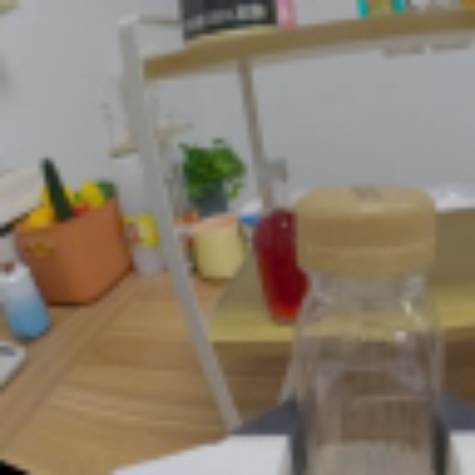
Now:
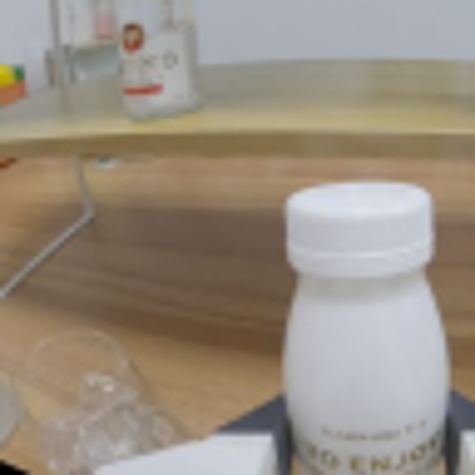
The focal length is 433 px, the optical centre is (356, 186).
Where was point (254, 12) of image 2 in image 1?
[279, 101]
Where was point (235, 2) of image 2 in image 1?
[257, 92]
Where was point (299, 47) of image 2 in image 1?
[326, 132]
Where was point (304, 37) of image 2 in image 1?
[330, 122]
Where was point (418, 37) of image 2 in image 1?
[440, 111]
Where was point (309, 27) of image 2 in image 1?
[334, 111]
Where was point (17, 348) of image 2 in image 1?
out of view
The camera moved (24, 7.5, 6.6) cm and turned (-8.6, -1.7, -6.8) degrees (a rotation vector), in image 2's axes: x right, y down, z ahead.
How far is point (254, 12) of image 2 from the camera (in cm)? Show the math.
Same point in image 1: (279, 101)
Lens distortion: too large to triangulate
Estimated depth ≈ 191.6 cm
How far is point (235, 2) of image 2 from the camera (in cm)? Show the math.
Same point in image 1: (257, 92)
Lens distortion: too large to triangulate
Estimated depth ≈ 190.7 cm
